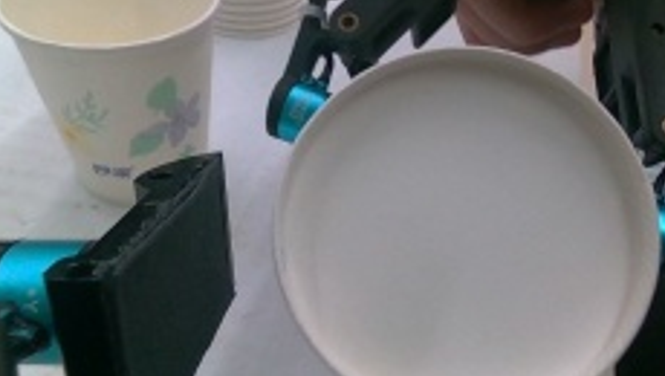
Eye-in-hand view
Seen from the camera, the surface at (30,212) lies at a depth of 26.1 cm.
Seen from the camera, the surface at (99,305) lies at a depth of 6.9 cm.
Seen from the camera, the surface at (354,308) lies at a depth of 10.8 cm.
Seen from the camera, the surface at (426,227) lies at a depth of 10.9 cm.
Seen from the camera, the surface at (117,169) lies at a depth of 24.7 cm.
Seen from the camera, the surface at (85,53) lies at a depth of 20.3 cm.
